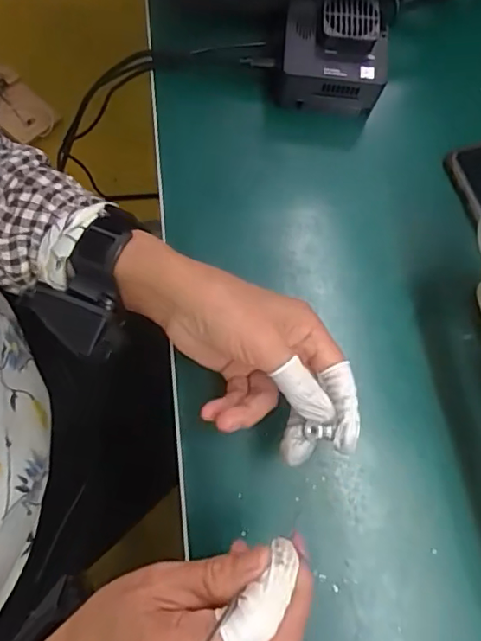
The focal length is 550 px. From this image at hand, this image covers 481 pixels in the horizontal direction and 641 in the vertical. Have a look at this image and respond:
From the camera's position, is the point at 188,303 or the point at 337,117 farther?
the point at 337,117

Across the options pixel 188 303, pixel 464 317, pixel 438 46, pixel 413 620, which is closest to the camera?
pixel 188 303

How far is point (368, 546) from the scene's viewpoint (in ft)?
1.17

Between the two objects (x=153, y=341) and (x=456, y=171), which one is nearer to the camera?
(x=456, y=171)

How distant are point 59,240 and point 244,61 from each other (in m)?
0.20

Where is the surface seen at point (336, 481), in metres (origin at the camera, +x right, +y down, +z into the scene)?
(0.058, 0.095, 0.361)

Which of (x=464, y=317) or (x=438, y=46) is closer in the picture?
(x=464, y=317)

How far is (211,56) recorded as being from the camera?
0.41 metres

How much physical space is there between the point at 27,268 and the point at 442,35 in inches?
16.19

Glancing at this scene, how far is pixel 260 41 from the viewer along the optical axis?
1.381 ft

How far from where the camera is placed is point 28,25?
1.45 metres

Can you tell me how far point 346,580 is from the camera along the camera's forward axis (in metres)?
0.35

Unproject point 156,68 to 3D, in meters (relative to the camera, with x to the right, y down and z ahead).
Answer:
(-0.069, -0.206, 0.417)

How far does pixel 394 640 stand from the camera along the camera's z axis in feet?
1.14

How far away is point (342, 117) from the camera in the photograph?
16.57 inches

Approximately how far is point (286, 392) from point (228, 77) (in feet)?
0.84

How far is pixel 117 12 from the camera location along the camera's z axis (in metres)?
1.45

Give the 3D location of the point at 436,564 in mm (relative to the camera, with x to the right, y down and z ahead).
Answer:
(116, 141, 361)

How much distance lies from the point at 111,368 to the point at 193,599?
261 mm

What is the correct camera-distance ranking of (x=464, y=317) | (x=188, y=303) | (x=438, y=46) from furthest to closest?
(x=438, y=46) > (x=464, y=317) > (x=188, y=303)

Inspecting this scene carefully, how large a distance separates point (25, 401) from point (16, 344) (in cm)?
4.6

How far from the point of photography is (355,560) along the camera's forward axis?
1.156 feet

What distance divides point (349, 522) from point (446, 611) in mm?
72
